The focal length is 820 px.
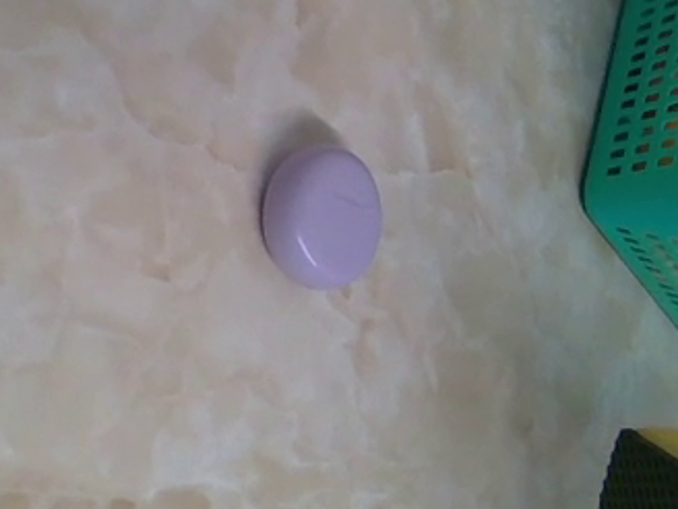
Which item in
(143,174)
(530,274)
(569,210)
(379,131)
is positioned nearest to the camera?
(143,174)

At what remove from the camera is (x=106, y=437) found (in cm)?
23.1

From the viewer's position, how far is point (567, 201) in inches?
17.70

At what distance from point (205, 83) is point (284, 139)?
0.040 m

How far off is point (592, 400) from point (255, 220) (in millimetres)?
268

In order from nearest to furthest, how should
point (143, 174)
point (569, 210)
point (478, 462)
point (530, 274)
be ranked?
point (143, 174)
point (478, 462)
point (530, 274)
point (569, 210)

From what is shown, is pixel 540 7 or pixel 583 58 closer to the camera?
pixel 540 7

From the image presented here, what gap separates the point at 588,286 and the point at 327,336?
213 mm

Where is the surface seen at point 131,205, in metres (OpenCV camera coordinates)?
(-0.061, -0.014, 0.235)

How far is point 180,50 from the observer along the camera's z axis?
248 millimetres

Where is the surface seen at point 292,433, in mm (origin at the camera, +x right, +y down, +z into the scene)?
(-17, 62, 291)

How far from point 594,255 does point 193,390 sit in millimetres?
287

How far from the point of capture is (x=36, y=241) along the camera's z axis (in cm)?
21.1

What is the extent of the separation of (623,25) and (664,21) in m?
0.025

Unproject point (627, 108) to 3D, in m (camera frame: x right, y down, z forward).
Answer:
(0.151, -0.079, 0.458)

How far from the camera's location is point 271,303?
28.2 centimetres

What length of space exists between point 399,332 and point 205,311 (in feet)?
0.341

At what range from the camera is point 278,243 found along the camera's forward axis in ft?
0.882

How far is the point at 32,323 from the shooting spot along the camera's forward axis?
211 mm

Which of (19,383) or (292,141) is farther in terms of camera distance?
(292,141)

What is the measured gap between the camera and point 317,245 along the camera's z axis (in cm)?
27.1

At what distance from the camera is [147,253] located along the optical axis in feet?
0.788

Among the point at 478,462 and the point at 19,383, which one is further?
the point at 478,462
